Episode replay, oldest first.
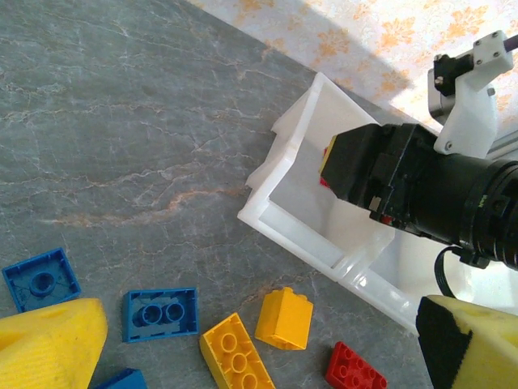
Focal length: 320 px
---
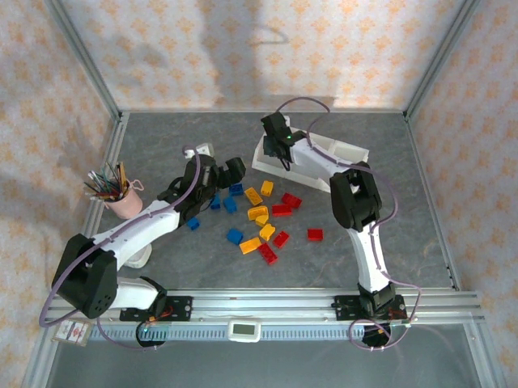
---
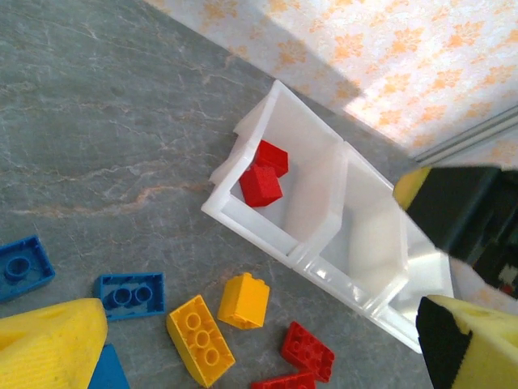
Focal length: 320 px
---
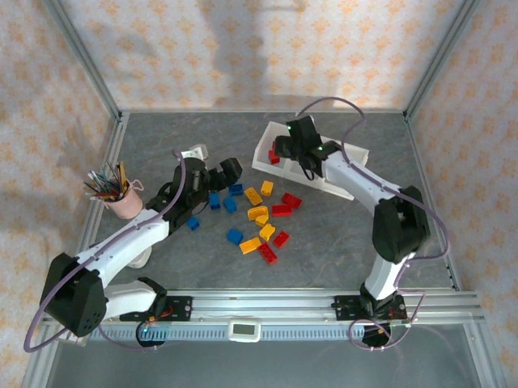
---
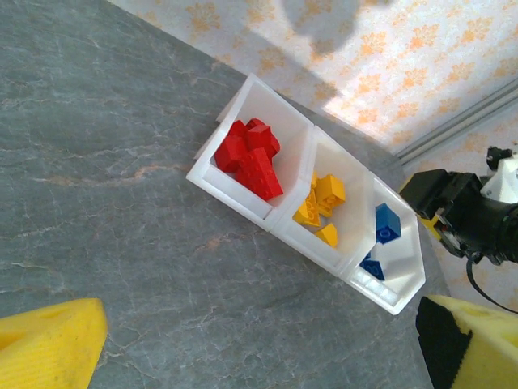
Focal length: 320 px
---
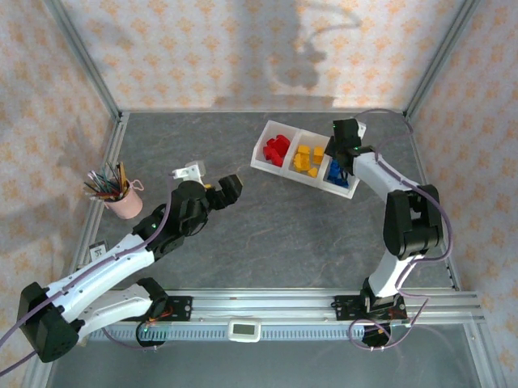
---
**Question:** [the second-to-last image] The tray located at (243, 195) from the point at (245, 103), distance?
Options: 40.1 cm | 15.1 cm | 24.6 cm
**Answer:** 15.1 cm

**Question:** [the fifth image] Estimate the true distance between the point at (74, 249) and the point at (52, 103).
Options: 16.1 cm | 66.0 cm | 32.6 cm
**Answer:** 16.1 cm

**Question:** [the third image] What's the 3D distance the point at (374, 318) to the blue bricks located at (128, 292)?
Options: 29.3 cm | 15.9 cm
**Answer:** 29.3 cm

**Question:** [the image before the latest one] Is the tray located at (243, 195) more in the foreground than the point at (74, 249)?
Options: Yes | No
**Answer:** No

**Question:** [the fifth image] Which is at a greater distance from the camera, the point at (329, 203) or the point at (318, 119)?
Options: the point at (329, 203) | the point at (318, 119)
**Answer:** the point at (318, 119)

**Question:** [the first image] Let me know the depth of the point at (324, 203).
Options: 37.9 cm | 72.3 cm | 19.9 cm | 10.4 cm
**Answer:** 37.9 cm

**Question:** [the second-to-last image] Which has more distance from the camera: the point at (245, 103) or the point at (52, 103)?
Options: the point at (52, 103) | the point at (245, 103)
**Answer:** the point at (245, 103)

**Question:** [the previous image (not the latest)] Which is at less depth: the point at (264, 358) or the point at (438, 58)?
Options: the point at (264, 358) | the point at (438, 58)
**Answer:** the point at (264, 358)

